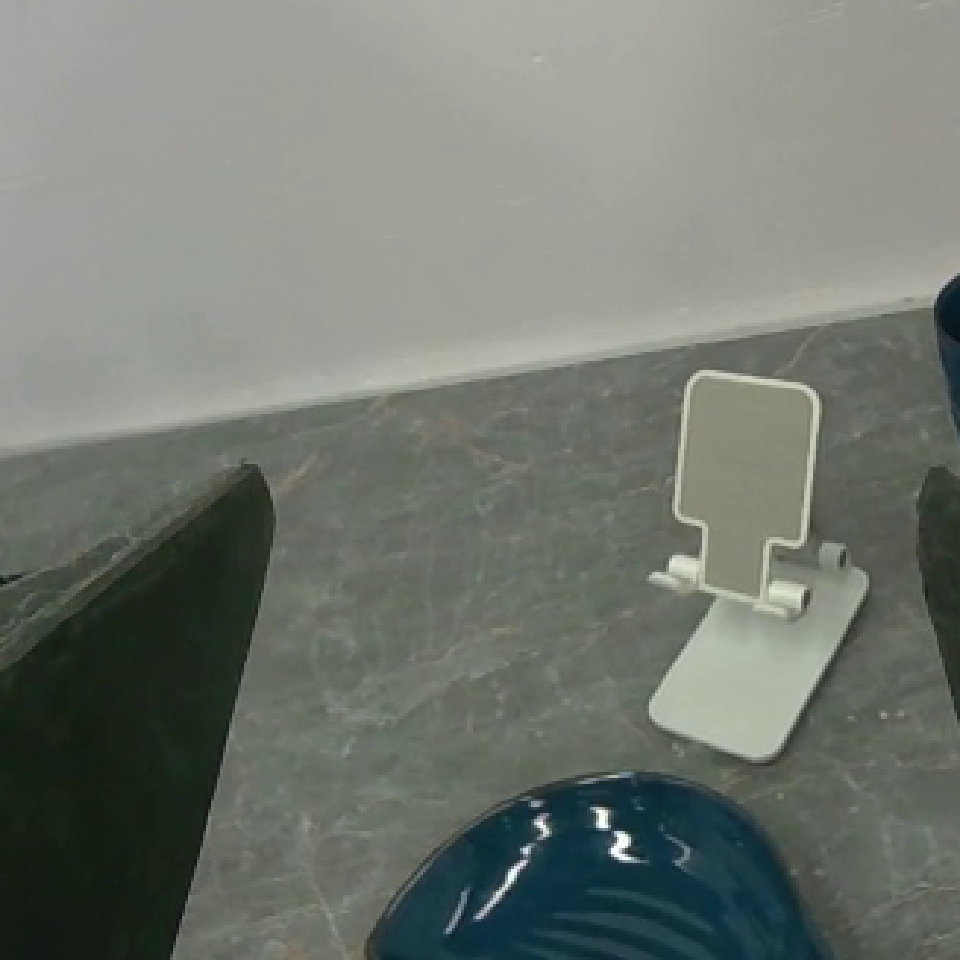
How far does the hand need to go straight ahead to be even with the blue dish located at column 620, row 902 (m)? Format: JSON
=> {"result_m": 0.035}
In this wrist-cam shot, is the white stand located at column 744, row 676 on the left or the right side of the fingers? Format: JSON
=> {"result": "right"}
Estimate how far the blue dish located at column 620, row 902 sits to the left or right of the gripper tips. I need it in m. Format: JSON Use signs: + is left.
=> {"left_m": -0.008}
